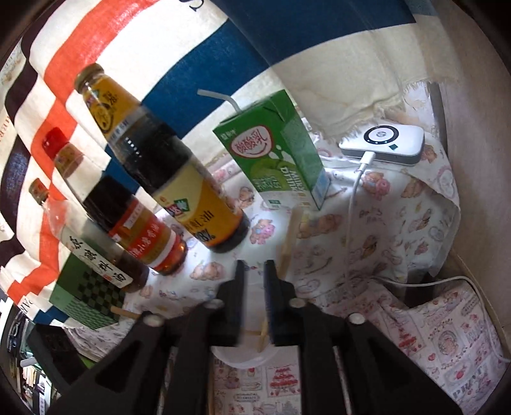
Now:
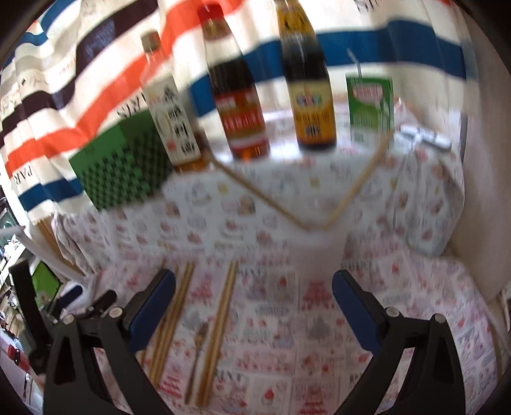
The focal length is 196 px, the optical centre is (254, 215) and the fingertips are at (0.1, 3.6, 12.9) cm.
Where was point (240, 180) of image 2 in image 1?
[170, 298]
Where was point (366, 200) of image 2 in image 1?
[315, 271]
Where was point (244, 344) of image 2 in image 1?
out of view
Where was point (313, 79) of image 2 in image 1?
[170, 179]
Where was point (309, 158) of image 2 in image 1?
[217, 264]
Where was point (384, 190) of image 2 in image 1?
[334, 254]
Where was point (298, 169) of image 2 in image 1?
[210, 280]
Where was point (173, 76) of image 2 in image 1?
[70, 219]
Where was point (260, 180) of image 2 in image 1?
[185, 296]
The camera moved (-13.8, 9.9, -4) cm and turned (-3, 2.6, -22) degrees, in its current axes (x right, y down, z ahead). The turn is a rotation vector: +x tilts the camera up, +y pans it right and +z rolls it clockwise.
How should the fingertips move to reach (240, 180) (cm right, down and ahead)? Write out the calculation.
Match in image 1: (170, 298)
Lens distortion: too large to triangulate
Depth ≈ 26.8 cm
Right of the camera = (x − centre x) × depth / focal length = (240 − 254) × 26.8 / 196 = -1.9 cm
Down from the camera = (y − centre y) × depth / focal length = (180 − 215) × 26.8 / 196 = -4.8 cm
From the fingertips = (right, down, depth) − fingertips = (-1.9, -4.8, 26.8) − (0.1, 3.6, 12.9) = (-2.0, -8.4, 13.9) cm
If I closed now, would that point be between the fingertips? no
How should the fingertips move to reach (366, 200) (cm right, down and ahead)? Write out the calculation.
Match in image 1: (315, 271)
Lens distortion: too large to triangulate
Depth ≈ 26.5 cm
Right of the camera ≈ 17.3 cm
Down from the camera ≈ -2.3 cm
From the fingertips = (right, down, depth) − fingertips = (17.3, -2.3, 26.5) − (0.1, 3.6, 12.9) = (17.2, -5.9, 13.6) cm
If I closed now, would that point be between the fingertips? no
